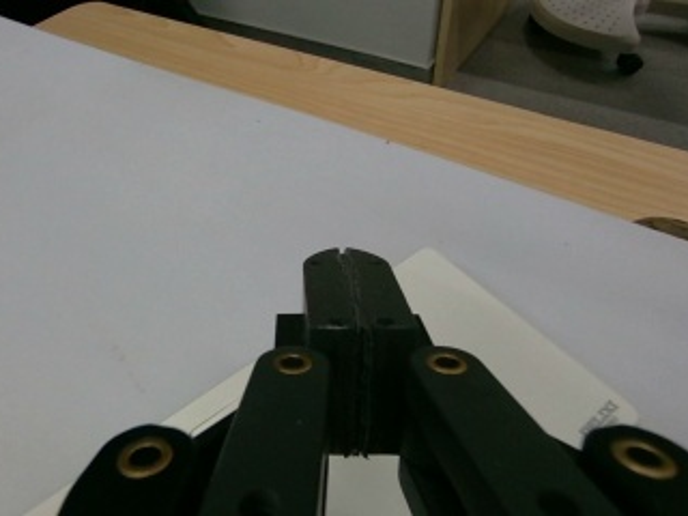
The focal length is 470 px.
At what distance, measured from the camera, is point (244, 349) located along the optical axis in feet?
0.590

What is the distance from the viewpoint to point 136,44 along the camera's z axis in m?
0.393

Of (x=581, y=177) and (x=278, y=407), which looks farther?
(x=581, y=177)

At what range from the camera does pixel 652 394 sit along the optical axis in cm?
17.0

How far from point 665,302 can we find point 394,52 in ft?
4.482

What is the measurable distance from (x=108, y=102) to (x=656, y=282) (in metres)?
0.321

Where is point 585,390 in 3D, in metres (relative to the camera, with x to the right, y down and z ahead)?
(0.071, 0.039, 0.145)

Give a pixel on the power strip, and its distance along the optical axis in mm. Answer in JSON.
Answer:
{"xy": [512, 355], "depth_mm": 152}

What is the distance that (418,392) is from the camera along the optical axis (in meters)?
0.069

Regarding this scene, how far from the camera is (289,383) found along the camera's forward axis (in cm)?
6.5

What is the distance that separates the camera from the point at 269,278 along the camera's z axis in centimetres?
20.2

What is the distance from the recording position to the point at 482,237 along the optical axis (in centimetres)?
21.7

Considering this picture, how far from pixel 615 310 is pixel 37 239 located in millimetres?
261

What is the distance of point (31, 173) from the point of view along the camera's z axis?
25.2cm

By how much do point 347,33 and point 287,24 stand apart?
22.6 cm

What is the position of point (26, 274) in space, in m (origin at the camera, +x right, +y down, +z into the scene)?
(-0.148, 0.008, 0.205)

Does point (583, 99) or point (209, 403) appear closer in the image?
point (209, 403)

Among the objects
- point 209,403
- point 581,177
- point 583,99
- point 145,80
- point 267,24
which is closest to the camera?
point 209,403
